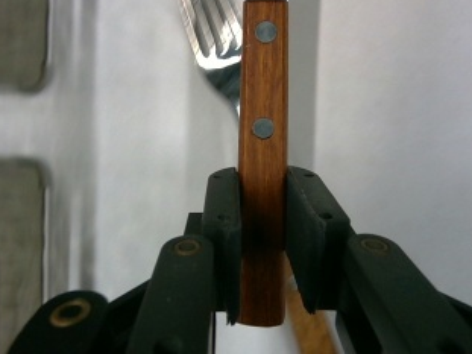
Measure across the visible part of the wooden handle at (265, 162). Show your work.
True size ≈ 1.2 cm
Endpoints: (238, 162), (285, 163)
Apparent size = sqrt((285 - 238)^2 + (163 - 162)^2) = 47 px
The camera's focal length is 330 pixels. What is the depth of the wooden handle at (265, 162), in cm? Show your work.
Depth = focal length * true size / apparent size = 330 * 1.2 / 47 = 8.4 cm
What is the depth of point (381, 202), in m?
0.138
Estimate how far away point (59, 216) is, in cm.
15.5
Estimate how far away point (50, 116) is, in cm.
15.5
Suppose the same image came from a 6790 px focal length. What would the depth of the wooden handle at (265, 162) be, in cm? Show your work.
Depth = focal length * true size / apparent size = 6790 * 1.2 / 47 = 173.4 cm
